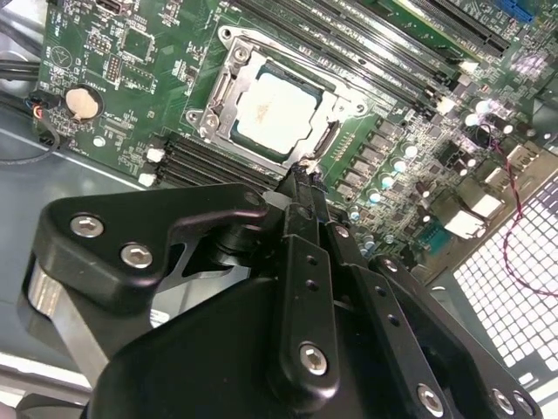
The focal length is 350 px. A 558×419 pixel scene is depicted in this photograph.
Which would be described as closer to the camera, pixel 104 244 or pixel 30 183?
pixel 104 244

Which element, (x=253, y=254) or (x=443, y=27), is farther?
(x=443, y=27)

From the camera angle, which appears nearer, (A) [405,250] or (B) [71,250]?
(B) [71,250]

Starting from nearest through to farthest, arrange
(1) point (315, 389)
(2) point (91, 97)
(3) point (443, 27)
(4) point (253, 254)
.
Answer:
(1) point (315, 389)
(4) point (253, 254)
(3) point (443, 27)
(2) point (91, 97)

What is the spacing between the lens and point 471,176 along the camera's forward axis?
24.6 centimetres

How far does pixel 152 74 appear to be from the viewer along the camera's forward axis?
214mm

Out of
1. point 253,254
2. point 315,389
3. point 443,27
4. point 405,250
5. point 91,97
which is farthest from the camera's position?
point 405,250

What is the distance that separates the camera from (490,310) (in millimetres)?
212

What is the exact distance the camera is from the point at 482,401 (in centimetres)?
7.6

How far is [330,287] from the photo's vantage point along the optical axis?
0.279 feet

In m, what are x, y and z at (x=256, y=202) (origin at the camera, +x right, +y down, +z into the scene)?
(-0.007, -0.002, 0.111)

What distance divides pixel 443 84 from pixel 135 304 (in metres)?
0.209

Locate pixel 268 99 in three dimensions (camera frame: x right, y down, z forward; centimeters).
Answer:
(-0.6, -6.7, 21.3)

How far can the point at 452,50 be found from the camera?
20.1 cm

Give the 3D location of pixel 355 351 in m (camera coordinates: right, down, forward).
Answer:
(0.018, 0.032, 0.077)

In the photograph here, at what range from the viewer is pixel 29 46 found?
219 millimetres

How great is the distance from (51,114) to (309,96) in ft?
0.562

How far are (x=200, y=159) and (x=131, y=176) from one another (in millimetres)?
55

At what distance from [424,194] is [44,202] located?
0.802 feet

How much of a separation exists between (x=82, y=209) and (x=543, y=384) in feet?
0.720

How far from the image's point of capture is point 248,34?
7.82 inches

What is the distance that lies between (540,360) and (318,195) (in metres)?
0.148

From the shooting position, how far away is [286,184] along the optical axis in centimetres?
15.5
